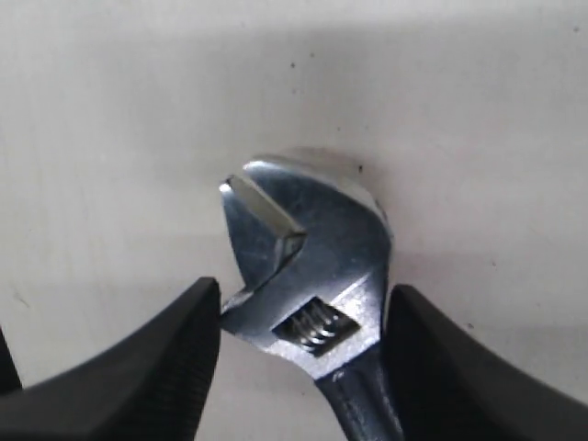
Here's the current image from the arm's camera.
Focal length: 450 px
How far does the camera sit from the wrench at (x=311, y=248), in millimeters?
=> 107 mm.
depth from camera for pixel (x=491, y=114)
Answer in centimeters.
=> 11.3 cm.
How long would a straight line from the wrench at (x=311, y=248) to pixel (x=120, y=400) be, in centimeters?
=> 5.5 cm.
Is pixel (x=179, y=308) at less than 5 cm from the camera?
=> No.
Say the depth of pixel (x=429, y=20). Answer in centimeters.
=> 10.8 cm.
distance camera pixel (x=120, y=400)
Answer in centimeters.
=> 6.2 cm.
